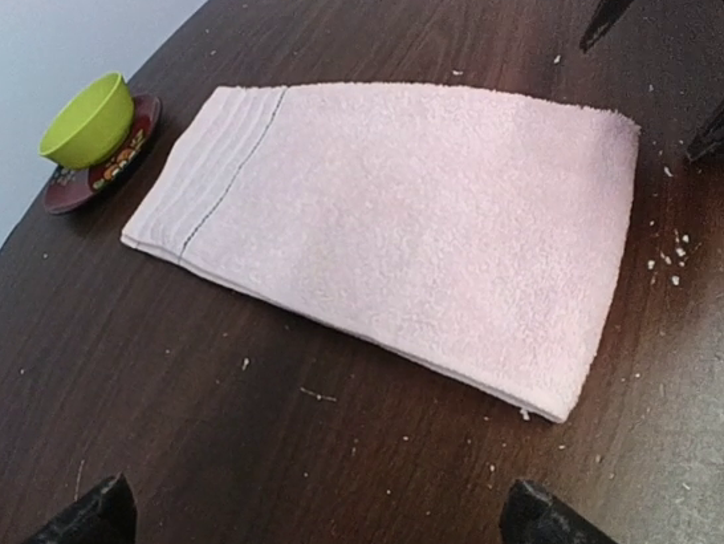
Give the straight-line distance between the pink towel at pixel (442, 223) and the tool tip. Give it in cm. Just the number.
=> 14.0
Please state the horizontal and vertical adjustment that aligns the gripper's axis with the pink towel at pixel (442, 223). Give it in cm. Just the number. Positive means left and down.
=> [-5.5, -3.0]
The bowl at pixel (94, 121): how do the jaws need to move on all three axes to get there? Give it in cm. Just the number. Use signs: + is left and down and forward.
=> [19.9, -7.2, 31.0]
